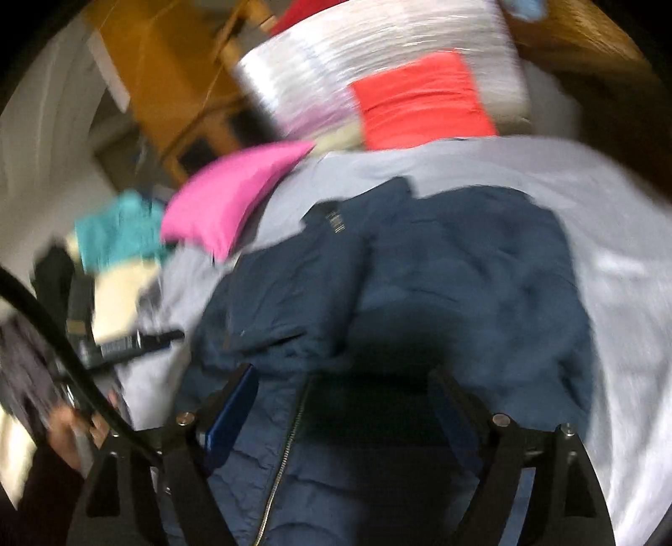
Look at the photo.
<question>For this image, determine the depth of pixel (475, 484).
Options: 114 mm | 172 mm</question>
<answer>114 mm</answer>
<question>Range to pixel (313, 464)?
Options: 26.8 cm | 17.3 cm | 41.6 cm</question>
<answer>17.3 cm</answer>
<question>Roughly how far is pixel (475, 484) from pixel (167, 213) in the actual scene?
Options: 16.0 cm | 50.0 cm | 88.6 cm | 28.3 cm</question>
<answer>88.6 cm</answer>
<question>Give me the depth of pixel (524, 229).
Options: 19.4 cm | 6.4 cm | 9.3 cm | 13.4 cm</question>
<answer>19.4 cm</answer>
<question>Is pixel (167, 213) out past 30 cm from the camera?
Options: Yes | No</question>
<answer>Yes</answer>
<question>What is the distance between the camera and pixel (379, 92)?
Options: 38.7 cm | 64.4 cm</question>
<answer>64.4 cm</answer>
